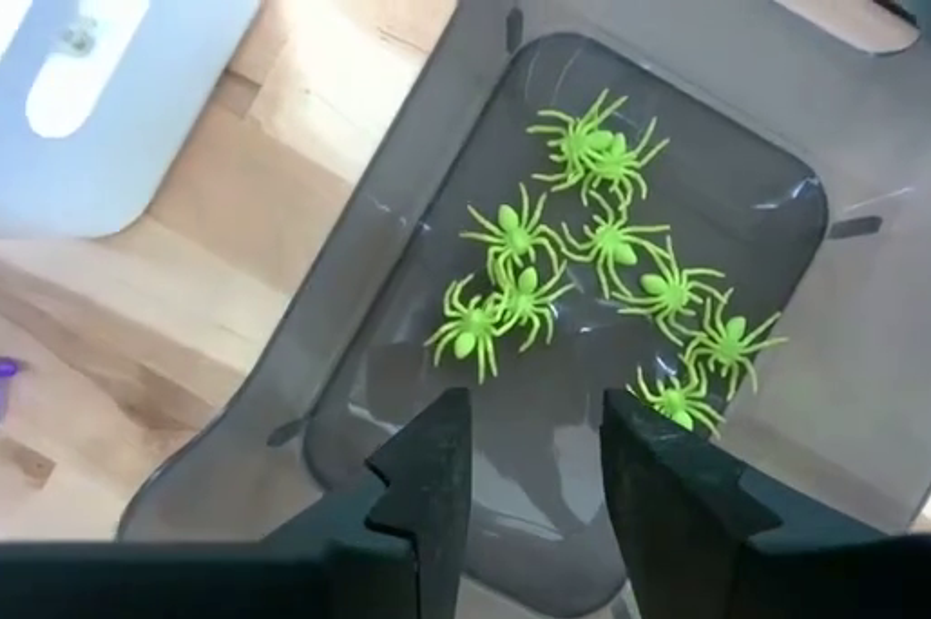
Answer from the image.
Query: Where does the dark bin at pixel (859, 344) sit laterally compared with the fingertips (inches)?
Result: Right by 4.3 in.
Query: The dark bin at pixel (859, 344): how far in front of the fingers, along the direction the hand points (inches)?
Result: Roughly 3.1 in.
